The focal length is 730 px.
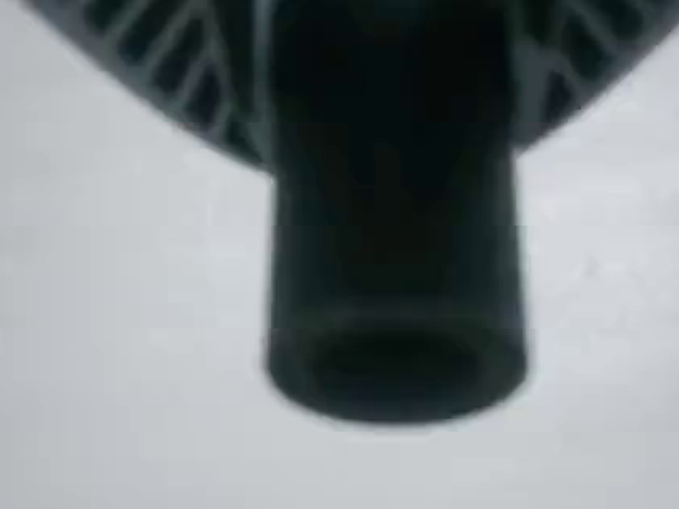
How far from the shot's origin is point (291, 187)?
0.309 ft

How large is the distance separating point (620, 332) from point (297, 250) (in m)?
0.14

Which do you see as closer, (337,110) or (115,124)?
(337,110)

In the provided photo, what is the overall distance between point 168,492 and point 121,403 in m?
0.03

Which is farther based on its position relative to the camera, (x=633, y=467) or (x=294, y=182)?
(x=633, y=467)

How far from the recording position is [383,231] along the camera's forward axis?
0.279ft

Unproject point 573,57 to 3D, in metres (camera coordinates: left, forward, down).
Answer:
(-0.028, 0.089, -0.024)

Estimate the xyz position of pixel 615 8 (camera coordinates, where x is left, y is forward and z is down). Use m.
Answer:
(-0.030, 0.081, -0.027)

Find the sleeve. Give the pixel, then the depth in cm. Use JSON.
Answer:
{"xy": [395, 247], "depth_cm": 8.4}

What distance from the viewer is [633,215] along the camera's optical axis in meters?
0.19

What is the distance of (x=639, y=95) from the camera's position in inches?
7.21

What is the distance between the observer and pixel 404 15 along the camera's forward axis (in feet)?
0.32

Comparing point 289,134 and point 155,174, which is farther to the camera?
point 155,174

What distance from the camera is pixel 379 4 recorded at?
9.7 centimetres

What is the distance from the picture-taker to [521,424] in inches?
8.31

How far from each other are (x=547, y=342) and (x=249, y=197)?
0.302 ft

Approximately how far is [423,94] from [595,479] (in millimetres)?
160

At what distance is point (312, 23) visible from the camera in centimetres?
9.9
